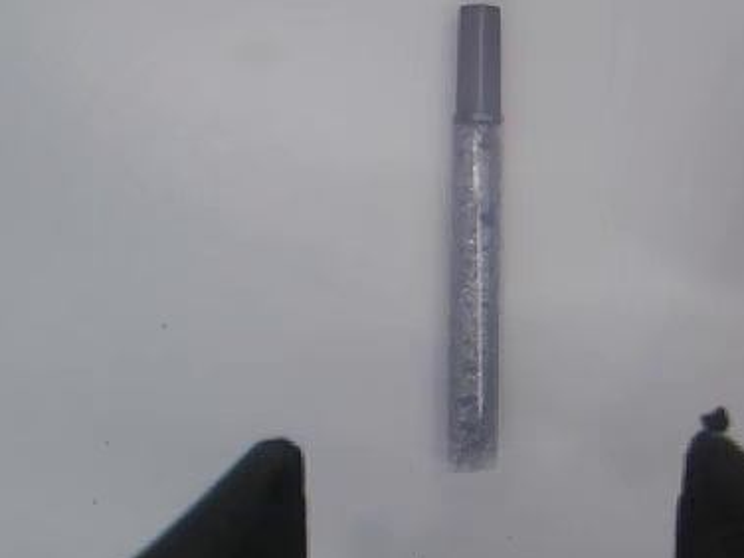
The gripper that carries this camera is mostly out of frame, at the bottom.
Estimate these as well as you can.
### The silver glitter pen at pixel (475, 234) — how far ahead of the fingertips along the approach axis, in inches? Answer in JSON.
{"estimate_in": 5.9}

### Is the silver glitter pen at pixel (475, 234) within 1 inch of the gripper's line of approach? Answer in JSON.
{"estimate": true}

